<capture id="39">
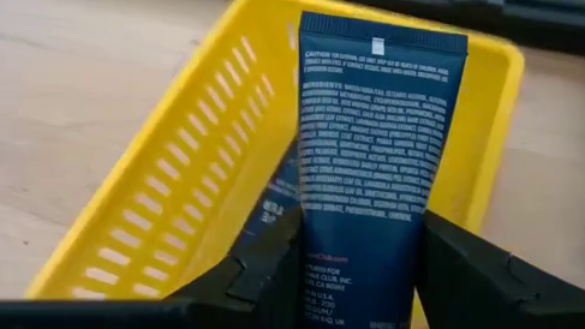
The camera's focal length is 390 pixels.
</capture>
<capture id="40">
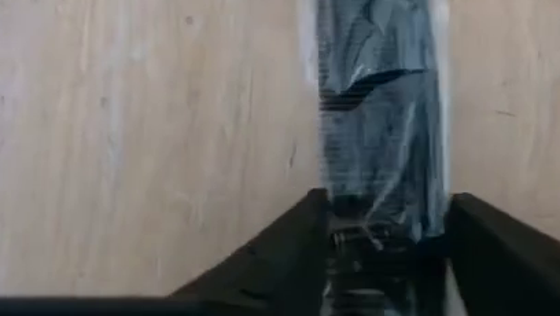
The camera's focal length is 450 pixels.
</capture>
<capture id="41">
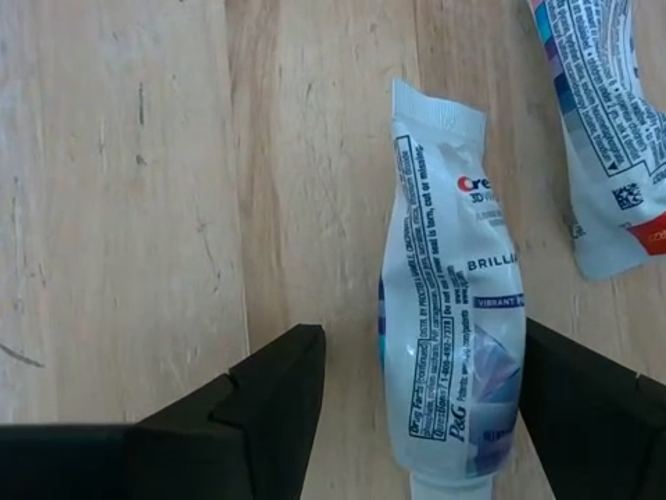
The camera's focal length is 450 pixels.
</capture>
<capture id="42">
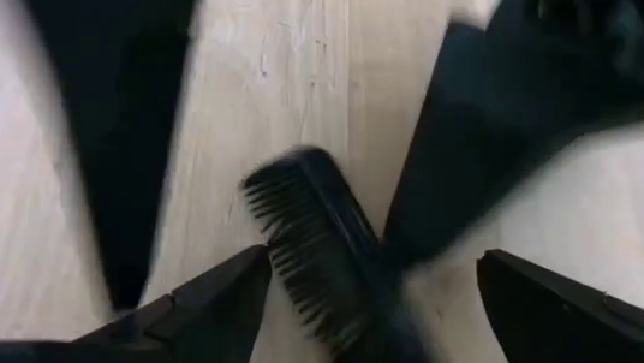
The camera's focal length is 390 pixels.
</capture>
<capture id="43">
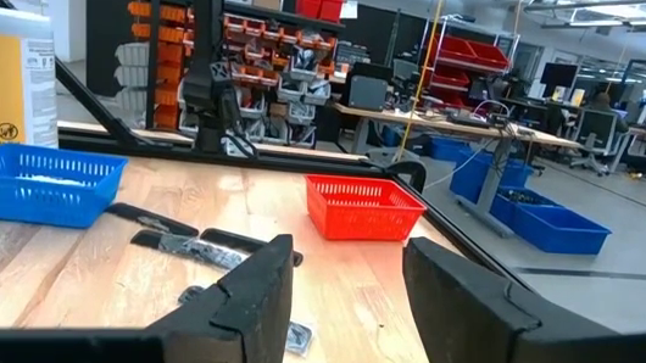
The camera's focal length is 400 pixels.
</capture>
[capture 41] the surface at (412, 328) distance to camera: 3.6 inches.
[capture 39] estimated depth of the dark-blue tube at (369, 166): 3.6 inches.
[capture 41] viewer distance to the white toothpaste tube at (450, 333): 3.5 inches.
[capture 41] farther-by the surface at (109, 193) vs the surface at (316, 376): 0.8 inches.
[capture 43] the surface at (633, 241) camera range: 139.6 inches.
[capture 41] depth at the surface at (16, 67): 4.7 inches.
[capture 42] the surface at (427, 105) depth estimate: 3.7 inches.
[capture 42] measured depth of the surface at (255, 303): 3.7 inches.
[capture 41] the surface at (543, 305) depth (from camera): 4.3 inches.
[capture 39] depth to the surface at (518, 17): 7.2 inches.
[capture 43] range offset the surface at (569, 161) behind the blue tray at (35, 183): 208.9 inches.
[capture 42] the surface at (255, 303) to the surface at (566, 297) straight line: 2.6 inches.
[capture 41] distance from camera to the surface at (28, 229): 4.6 inches.
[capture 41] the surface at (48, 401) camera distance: 4.5 inches.
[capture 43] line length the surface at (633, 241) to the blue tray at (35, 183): 173.0 inches.
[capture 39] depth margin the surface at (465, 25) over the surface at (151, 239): 1.9 inches.
